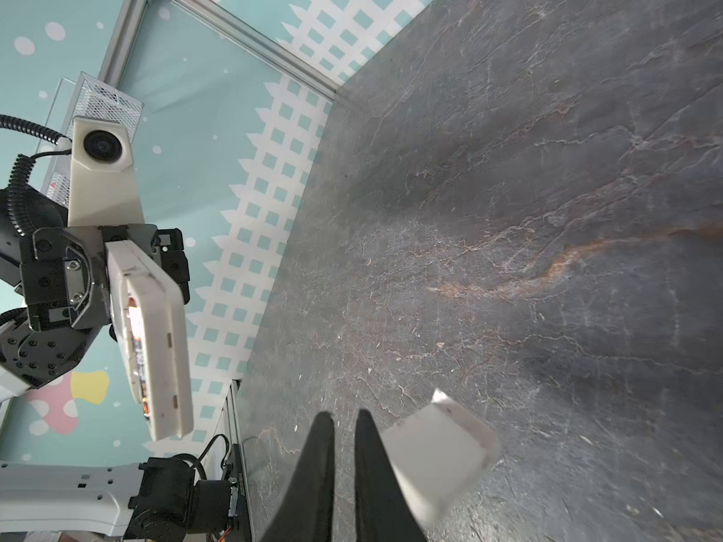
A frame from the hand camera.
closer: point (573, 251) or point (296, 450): point (573, 251)
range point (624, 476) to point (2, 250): 0.433 meters
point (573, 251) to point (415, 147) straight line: 0.206 meters
